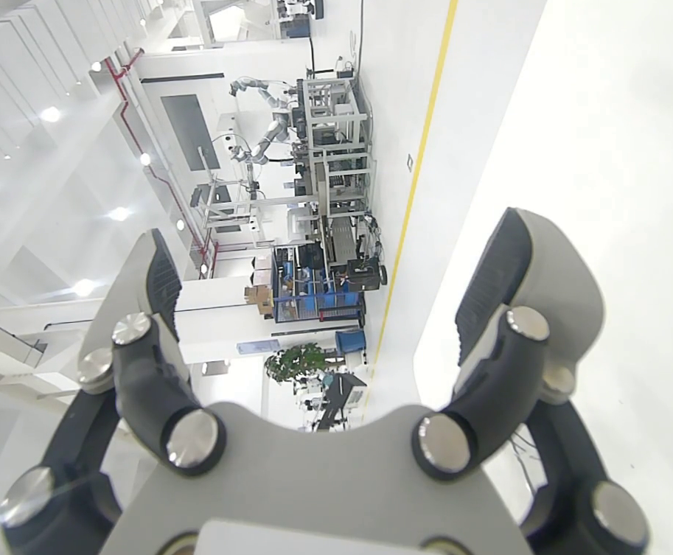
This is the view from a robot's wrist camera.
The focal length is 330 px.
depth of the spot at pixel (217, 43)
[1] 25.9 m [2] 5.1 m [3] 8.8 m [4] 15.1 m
2

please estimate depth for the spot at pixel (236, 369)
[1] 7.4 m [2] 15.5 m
1

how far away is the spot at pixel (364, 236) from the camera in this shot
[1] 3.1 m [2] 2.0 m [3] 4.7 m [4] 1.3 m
3

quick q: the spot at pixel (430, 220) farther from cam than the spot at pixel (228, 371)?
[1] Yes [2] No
2

